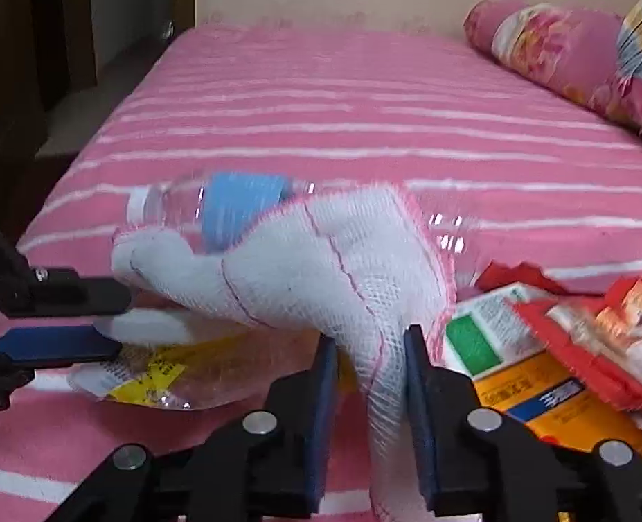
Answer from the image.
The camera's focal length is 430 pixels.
For this photo, is the surface at (206, 209) or the surface at (114, 443) closer to the camera?
=> The surface at (114, 443)
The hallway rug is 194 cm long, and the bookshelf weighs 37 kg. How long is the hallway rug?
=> The hallway rug is 194 cm long.
how far away is the surface at (556, 345) from the camera in this shot
(Unit: centimetres)
=> 13.8 cm
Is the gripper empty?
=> No, it isn't.
Which of the striped bed near (369, 126) or the surface at (575, 24) is the shorter distance from the camera?
=> The striped bed near (369, 126)
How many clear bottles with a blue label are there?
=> There is one clear bottle with a blue label.
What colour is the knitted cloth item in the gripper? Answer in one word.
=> White
Answer this for the image: the surface at (478, 54) closer to the camera than the surface at (462, 19)?
=> Yes
